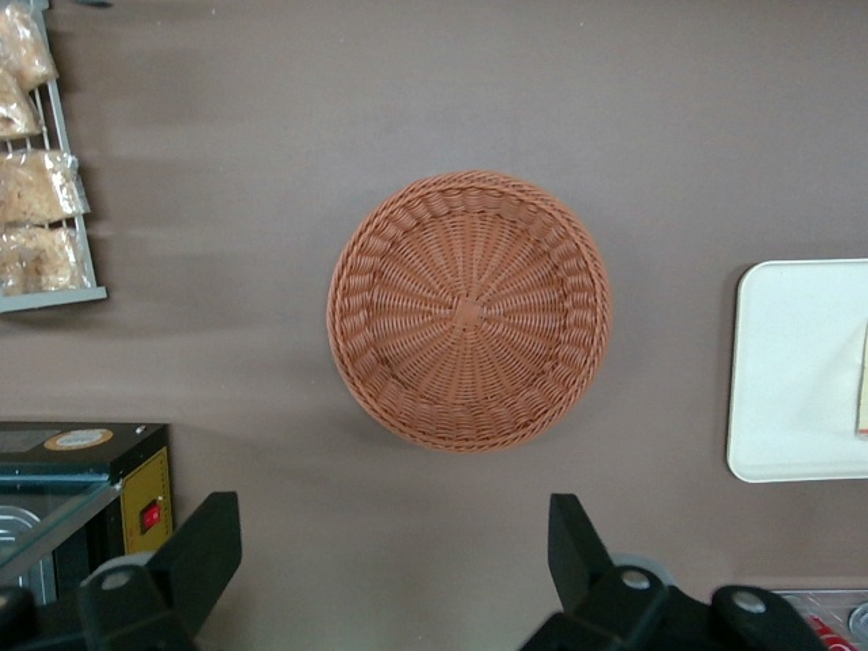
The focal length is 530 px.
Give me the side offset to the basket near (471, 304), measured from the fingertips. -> Right: 5.2 cm
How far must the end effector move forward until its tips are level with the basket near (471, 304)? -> 42.6 cm
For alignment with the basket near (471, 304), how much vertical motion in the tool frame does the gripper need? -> Up: 1.3 cm
